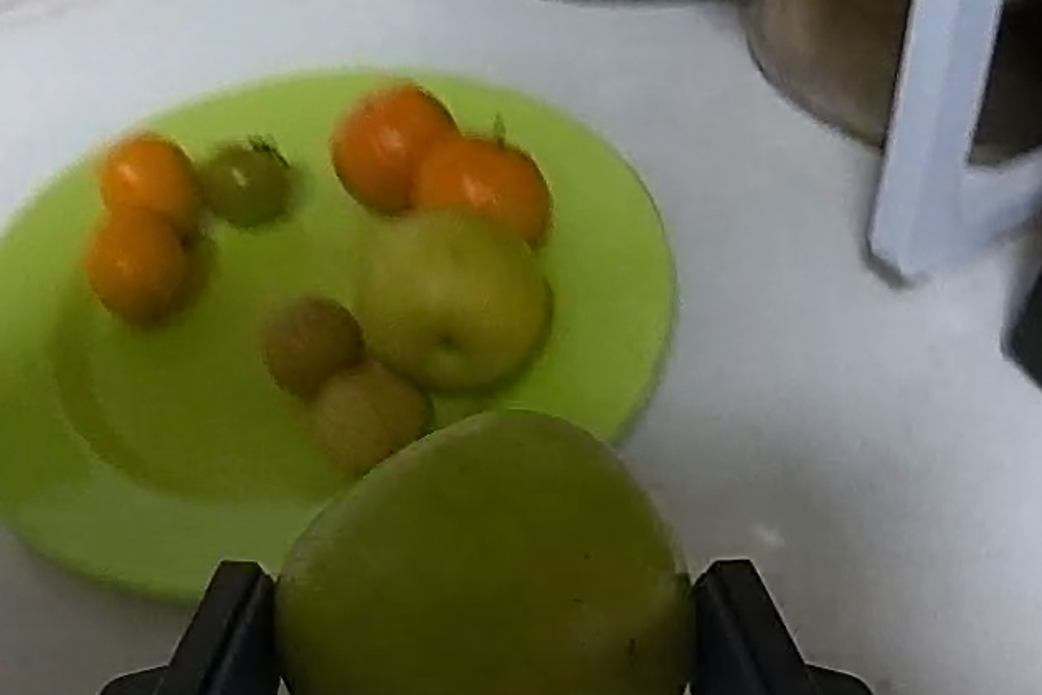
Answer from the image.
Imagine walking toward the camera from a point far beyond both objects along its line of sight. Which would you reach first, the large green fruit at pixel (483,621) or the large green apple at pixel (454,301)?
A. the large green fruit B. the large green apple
B. the large green apple
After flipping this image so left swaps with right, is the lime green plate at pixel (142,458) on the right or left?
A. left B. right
B. right
